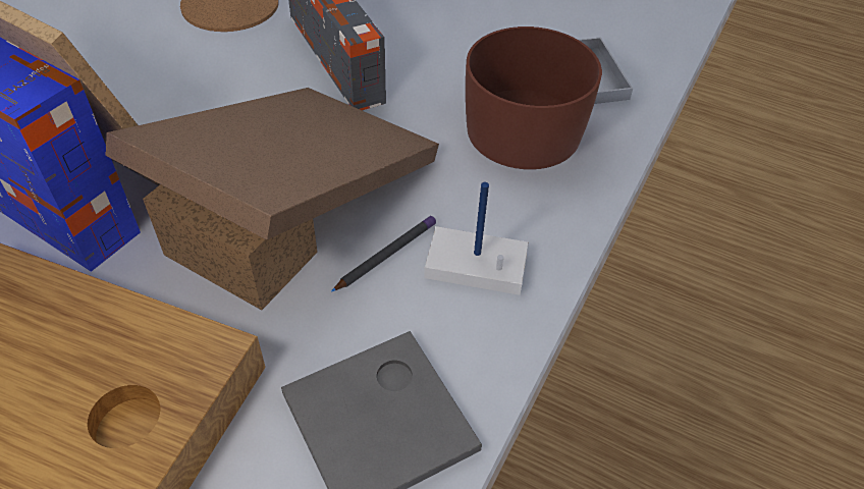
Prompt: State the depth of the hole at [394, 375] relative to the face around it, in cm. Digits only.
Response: 0.4

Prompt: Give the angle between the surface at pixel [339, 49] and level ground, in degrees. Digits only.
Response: 90

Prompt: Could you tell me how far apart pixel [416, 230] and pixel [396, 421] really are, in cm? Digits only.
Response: 15.7

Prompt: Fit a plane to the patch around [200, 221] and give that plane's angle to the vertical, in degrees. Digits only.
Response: 89

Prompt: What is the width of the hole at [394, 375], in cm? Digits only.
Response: 2.3

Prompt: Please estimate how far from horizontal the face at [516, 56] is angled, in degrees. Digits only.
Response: 87

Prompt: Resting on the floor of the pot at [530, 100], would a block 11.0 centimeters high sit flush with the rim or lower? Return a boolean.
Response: false

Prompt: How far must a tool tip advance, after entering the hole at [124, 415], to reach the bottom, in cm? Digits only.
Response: 1.6

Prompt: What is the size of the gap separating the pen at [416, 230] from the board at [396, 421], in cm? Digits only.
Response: 5.7

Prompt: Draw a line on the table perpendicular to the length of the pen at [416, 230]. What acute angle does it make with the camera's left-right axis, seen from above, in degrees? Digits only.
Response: 44

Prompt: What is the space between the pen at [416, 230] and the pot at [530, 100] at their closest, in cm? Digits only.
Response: 8.4

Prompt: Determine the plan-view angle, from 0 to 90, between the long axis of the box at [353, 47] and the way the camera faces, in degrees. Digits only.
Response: 28

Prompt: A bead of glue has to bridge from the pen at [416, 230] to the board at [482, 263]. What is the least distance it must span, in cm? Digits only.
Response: 0.8

